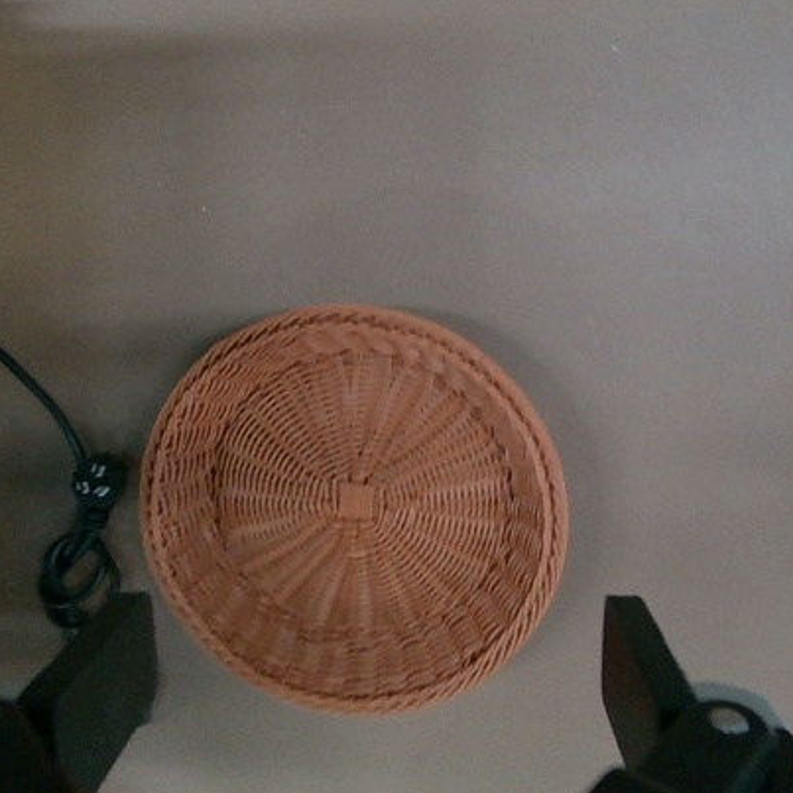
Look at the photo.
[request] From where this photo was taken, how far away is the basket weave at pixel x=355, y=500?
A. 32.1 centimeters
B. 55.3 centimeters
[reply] B
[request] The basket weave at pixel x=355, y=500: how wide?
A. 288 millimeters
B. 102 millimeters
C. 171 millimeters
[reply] A
